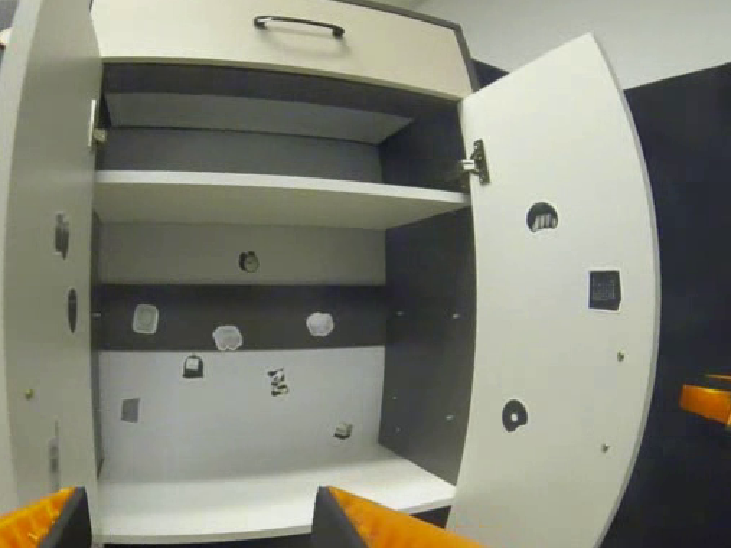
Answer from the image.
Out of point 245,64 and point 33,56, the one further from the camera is point 245,64.
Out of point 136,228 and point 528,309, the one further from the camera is point 136,228.
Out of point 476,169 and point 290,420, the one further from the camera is point 290,420.
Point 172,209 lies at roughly fifty-eight centimetres from the camera.
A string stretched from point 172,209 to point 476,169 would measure forty-one centimetres.
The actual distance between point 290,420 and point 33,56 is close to seventy-one centimetres.
